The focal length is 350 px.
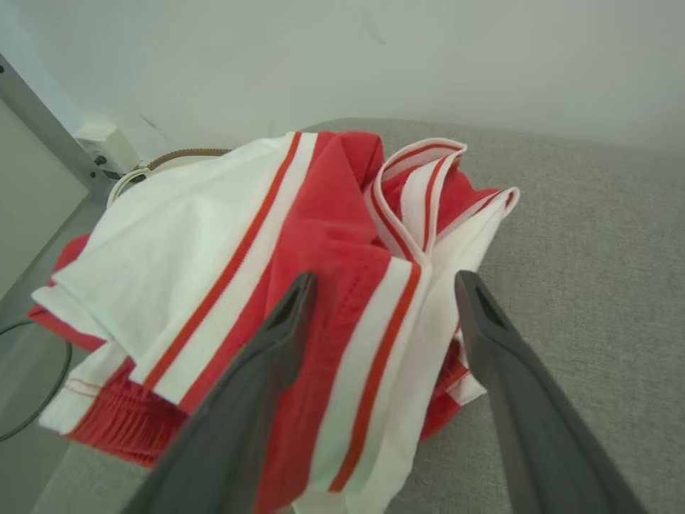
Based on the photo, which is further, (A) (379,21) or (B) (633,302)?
(A) (379,21)

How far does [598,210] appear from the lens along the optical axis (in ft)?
0.740

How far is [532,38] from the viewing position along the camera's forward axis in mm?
313

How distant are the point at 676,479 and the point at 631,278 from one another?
0.343 ft

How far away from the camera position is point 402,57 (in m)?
0.372

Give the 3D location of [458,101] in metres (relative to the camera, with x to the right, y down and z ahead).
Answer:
(0.133, -0.180, 0.386)

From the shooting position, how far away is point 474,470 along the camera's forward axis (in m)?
0.145

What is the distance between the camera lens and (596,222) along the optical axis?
218 millimetres

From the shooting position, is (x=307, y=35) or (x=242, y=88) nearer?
(x=307, y=35)

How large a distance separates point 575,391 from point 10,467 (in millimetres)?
719

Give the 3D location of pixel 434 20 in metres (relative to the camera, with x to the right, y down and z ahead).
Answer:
(0.092, -0.239, 0.334)

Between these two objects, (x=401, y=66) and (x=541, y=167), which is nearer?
(x=541, y=167)

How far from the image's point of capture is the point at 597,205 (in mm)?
229

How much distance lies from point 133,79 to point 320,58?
1.020 feet

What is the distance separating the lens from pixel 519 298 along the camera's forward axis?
0.188 metres

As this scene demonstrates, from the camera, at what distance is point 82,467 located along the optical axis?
0.184 metres

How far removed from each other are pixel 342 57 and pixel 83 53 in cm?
40.9

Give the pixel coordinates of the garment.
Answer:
(210, 236)
